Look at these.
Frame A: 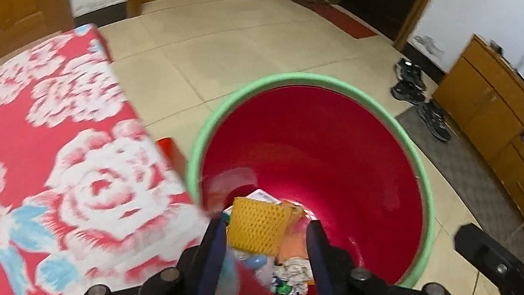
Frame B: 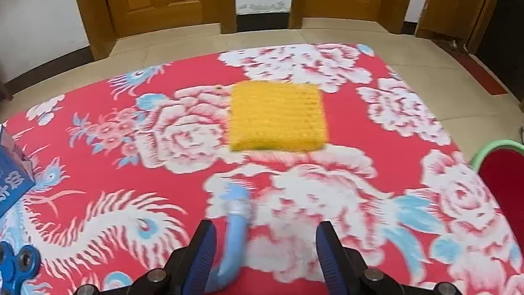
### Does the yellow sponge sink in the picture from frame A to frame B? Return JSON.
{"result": "no"}

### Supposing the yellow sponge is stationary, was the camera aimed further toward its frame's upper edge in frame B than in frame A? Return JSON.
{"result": "no"}

